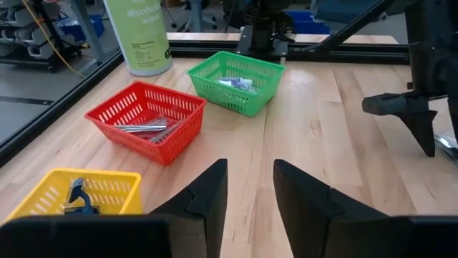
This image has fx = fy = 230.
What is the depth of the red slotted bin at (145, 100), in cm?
38.2
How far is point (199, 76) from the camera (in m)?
0.415
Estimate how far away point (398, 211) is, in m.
0.267
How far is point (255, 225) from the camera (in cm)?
26.4
